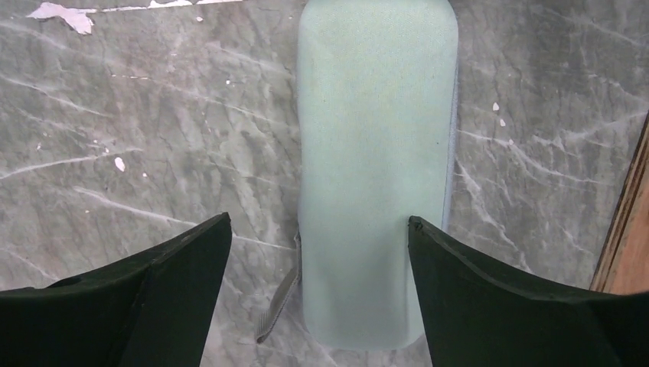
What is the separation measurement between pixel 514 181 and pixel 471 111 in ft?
0.177

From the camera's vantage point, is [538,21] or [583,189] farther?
[583,189]

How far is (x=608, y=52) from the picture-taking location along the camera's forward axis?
19.3 cm

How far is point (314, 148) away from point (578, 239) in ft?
0.639

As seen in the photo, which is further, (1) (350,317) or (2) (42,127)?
(2) (42,127)

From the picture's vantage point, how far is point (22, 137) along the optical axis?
192mm

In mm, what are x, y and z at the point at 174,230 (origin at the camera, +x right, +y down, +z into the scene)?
(-98, 31, 208)

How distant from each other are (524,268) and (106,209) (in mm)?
273

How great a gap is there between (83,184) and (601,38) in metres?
0.319

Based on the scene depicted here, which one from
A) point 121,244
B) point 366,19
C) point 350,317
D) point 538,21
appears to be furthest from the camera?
point 121,244

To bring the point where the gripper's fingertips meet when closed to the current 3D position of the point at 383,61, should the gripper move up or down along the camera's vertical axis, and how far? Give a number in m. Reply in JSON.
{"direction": "up", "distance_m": 0.067}

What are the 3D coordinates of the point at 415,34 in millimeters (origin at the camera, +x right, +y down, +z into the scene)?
(34, -59, 133)

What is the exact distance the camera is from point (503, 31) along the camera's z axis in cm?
18.9

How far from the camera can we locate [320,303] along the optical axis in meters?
0.166

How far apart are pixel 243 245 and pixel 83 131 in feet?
0.378

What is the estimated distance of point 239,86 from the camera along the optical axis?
0.191m

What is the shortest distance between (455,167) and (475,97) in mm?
43

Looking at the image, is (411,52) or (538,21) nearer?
(411,52)

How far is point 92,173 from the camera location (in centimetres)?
19.8

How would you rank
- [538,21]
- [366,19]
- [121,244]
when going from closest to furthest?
1. [366,19]
2. [538,21]
3. [121,244]

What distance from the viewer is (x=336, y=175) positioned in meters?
0.146

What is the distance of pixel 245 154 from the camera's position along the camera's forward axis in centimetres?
19.9

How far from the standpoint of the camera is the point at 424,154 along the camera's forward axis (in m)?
0.146

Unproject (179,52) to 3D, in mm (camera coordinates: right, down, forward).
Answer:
(-85, -73, 185)

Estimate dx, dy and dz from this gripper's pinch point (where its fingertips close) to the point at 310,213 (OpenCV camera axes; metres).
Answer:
(-0.004, -0.004, 0.005)

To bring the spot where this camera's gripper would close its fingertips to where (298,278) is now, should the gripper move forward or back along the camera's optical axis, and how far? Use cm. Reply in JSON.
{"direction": "forward", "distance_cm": 6.5}

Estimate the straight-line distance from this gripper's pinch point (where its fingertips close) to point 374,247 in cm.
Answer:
2.9
